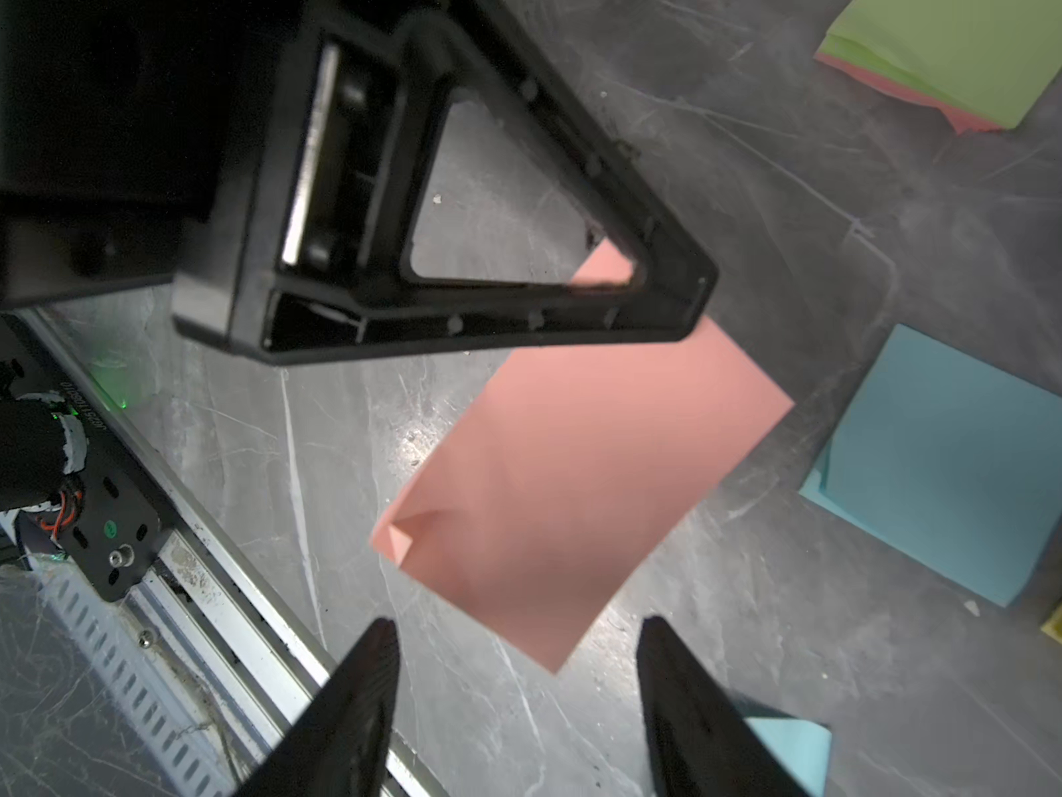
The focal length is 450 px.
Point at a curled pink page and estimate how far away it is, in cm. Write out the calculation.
Location: (597, 436)
Endpoints: (487, 384), (661, 539)
Size in the image = sqrt((661 - 487)**2 + (539 - 384)**2) = 233 px
Real size ~ 5.2 cm
Distance = focal length * real size / size in the image = 450 * 5.2 / 233 = 10.0 cm
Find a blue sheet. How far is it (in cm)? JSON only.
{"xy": [956, 457], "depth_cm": 17.7}
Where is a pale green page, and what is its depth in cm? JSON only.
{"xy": [986, 51], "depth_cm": 16.9}
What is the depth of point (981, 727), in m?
0.176
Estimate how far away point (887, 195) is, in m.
0.184
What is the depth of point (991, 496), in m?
0.174
